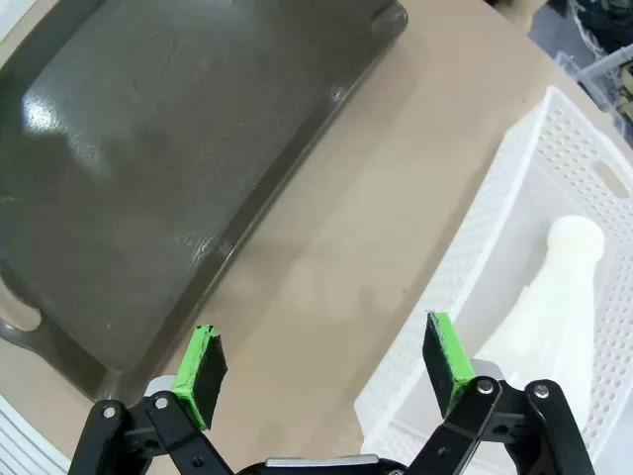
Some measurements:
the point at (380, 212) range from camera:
261 millimeters.
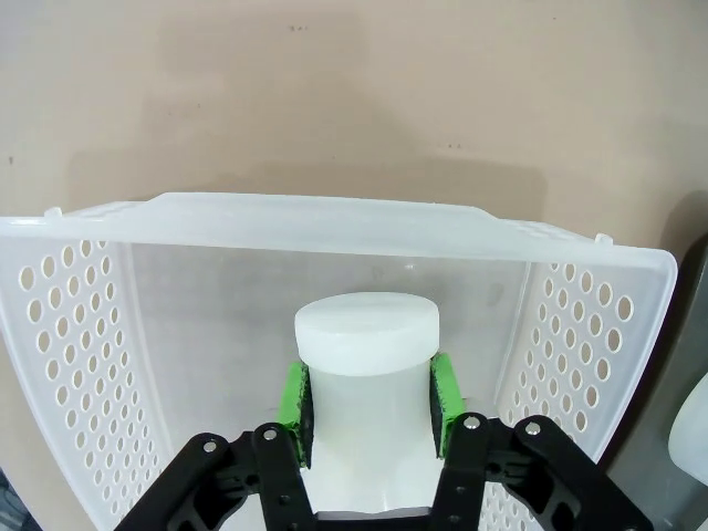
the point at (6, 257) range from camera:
88 millimeters.
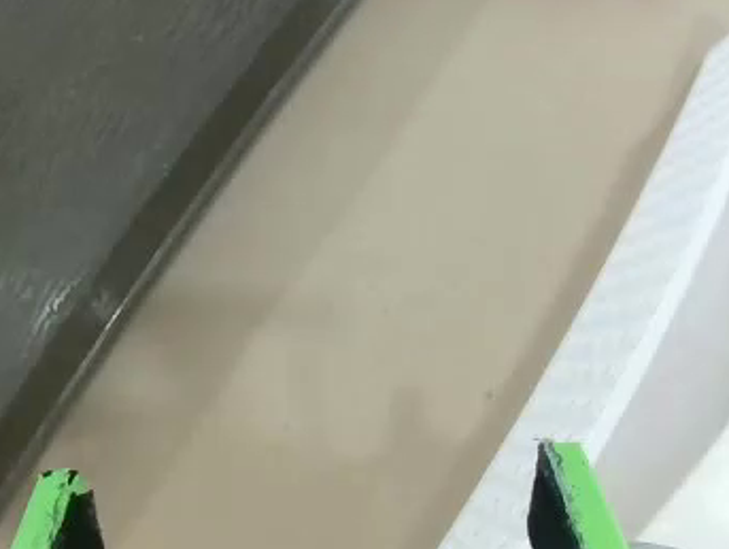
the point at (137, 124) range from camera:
243 millimeters.
